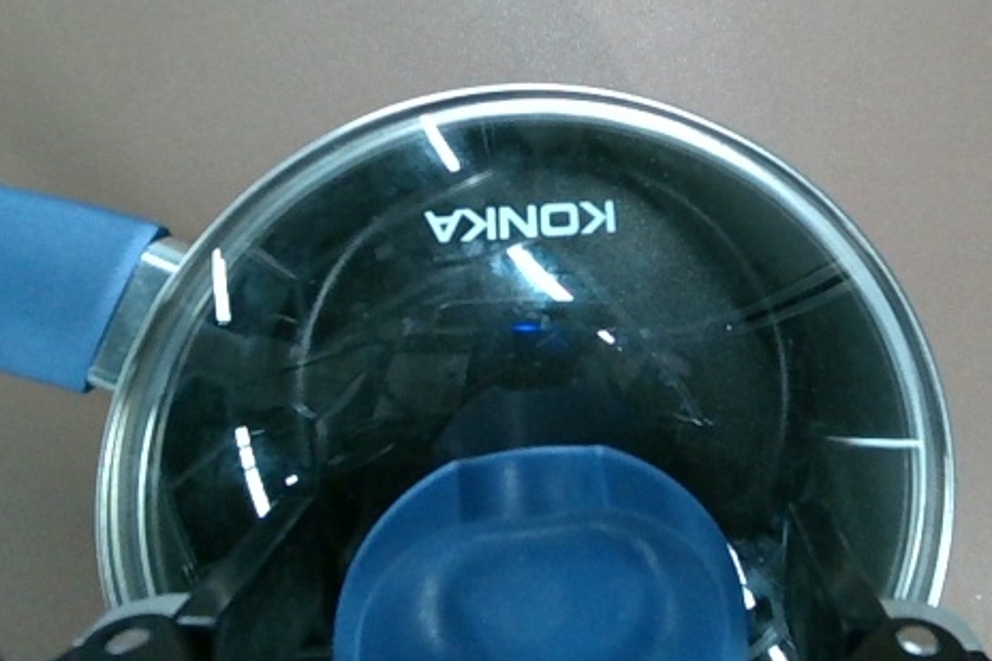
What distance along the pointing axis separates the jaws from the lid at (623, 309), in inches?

0.4 in

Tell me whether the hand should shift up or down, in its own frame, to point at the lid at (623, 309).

up

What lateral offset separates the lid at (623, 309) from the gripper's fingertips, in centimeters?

1.4 cm to the right

